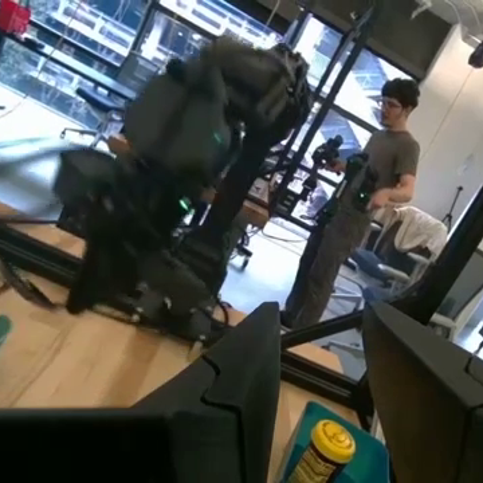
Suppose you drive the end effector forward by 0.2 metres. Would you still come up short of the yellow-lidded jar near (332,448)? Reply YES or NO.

YES

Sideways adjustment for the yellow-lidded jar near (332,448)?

It's 3.5 centimetres right.

